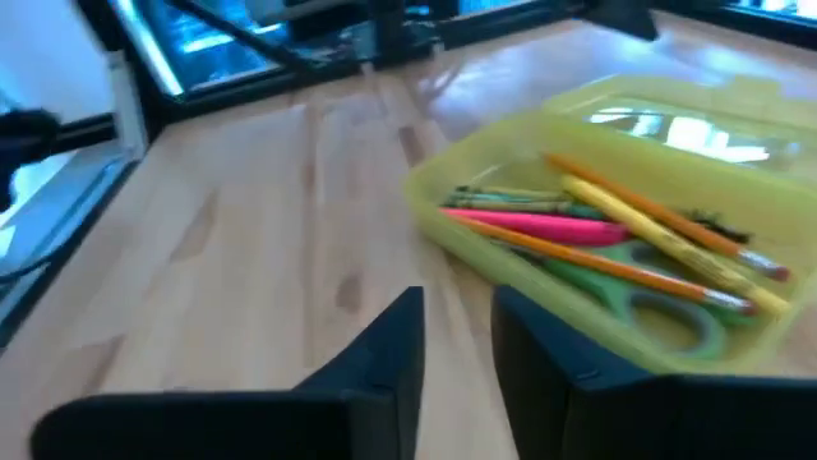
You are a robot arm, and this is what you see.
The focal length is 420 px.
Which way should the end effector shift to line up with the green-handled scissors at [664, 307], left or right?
Confirmed: right.

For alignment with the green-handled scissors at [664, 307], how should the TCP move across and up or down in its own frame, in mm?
The gripper should go 118 millimeters to the right and 55 millimeters down.

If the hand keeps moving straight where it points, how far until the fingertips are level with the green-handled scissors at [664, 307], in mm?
92 millimeters from the fingertips.

